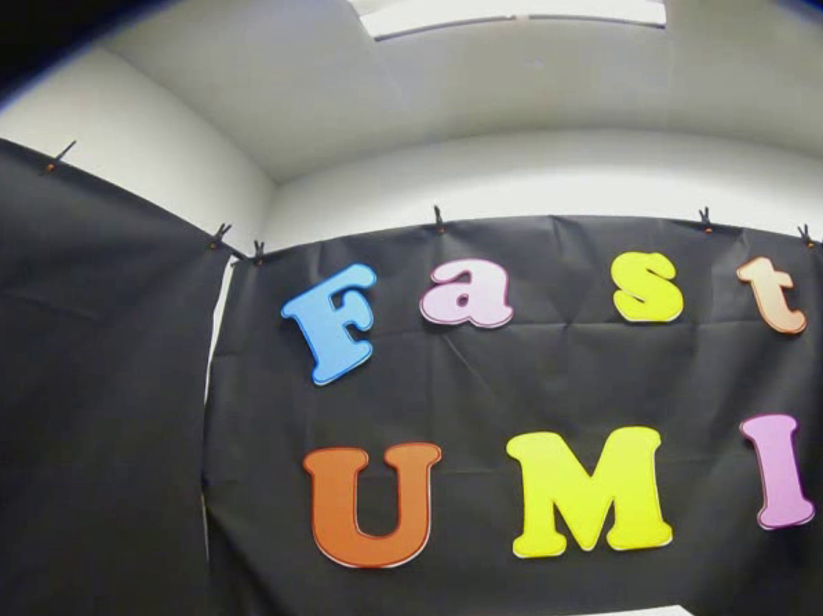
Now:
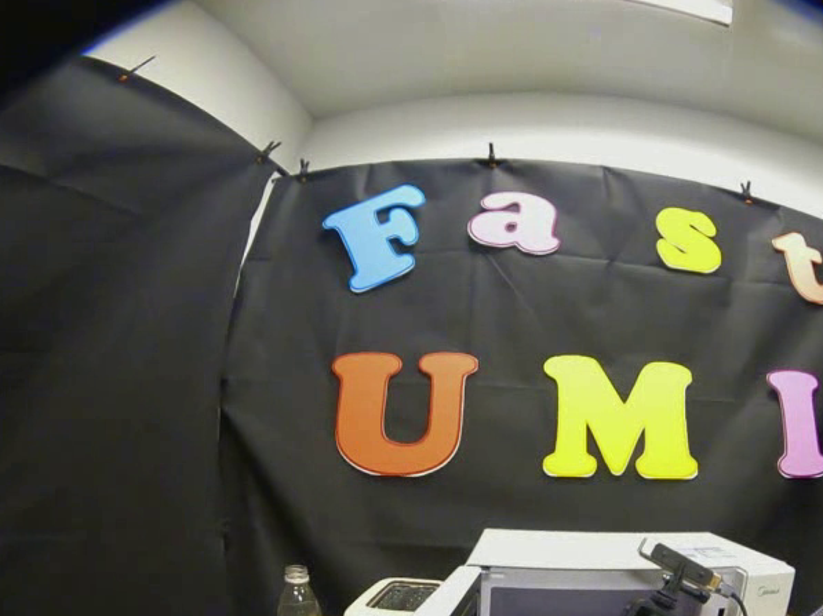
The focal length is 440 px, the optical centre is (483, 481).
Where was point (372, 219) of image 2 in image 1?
[328, 305]
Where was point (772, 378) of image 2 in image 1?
[746, 426]
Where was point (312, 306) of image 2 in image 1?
[279, 401]
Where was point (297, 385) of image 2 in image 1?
[272, 483]
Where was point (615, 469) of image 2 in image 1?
[586, 544]
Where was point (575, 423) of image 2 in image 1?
[542, 503]
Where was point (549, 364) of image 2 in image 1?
[511, 445]
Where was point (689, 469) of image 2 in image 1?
[664, 535]
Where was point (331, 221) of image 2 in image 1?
[289, 309]
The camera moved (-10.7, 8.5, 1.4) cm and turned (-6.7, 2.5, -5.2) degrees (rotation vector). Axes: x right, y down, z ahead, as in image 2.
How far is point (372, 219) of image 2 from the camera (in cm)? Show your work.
In image 1: (328, 305)
Lens distortion: too large to triangulate
Depth by eye ≈ 88.2 cm
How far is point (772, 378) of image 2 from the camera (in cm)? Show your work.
In image 1: (746, 426)
Lens distortion: too large to triangulate
Depth by eye ≈ 83.0 cm
